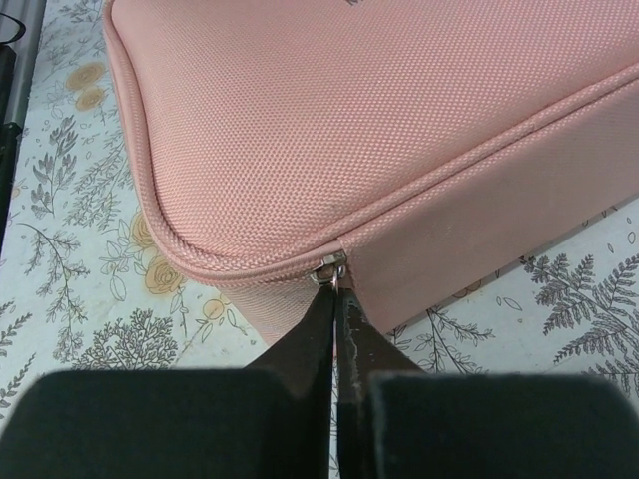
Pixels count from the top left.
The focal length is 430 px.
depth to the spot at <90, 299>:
0.258 meters.
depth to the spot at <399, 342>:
0.201 meters.
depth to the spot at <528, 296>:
0.198 meters.
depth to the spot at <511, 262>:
0.209 meters.
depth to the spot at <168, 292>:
0.248 meters.
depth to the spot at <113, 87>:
0.379 meters.
